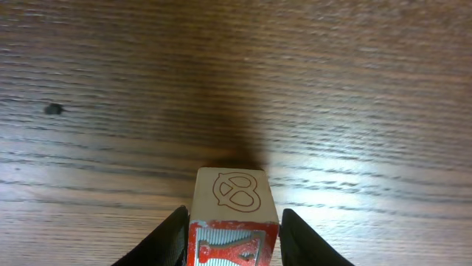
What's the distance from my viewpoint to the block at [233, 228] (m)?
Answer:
Around 0.077 metres
